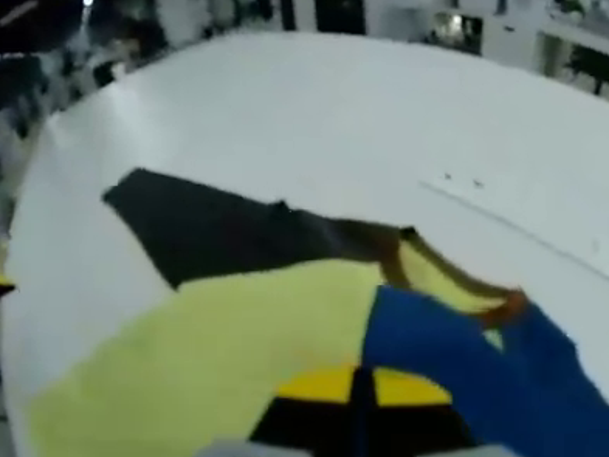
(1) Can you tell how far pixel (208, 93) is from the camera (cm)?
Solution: 75.1 centimeters
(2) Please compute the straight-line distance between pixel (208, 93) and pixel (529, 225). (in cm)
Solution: 75.4 centimeters
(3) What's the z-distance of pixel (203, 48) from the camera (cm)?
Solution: 139.1 centimeters
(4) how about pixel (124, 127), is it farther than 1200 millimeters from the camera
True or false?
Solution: false
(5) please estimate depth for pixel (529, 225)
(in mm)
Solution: 280 millimeters
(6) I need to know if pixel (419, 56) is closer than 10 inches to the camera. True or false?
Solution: false
